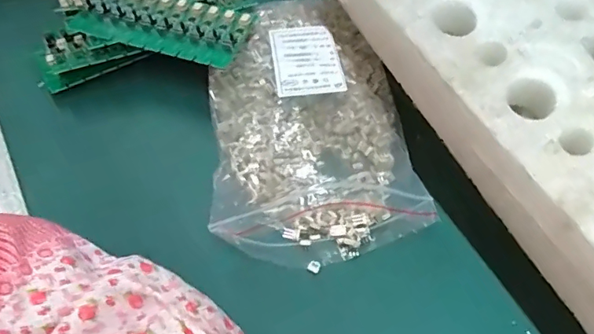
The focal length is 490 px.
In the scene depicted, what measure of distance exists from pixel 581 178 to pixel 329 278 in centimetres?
17.7

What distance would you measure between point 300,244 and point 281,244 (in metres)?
0.01

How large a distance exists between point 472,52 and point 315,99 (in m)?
0.15

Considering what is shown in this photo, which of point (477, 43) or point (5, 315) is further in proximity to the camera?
point (477, 43)

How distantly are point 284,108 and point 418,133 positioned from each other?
113 millimetres

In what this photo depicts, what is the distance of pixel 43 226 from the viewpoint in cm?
31.6

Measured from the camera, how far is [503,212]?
29.6 centimetres

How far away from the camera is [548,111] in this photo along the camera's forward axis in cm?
26.3

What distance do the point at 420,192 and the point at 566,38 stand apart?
0.13 m

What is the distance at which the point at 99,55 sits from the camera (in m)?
0.42

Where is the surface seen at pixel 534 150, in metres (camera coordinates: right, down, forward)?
(0.125, -0.009, 0.251)

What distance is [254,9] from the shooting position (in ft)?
1.40

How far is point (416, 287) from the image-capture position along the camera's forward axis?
13.37 inches

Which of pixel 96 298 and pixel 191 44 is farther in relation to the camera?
pixel 191 44

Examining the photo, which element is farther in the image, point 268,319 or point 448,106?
point 268,319

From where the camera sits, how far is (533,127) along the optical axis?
25.6 cm

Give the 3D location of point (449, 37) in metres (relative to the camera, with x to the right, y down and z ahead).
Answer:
(0.092, -0.077, 0.293)

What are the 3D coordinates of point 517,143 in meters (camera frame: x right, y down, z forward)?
(0.117, -0.012, 0.253)

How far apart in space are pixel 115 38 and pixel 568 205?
1.150 feet

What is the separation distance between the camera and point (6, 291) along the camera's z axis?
265mm

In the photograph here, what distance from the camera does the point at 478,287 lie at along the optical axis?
1.075ft

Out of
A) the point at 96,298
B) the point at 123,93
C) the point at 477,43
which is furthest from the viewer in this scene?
the point at 123,93

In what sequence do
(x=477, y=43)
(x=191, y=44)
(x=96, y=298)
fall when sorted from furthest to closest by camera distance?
(x=191, y=44)
(x=477, y=43)
(x=96, y=298)
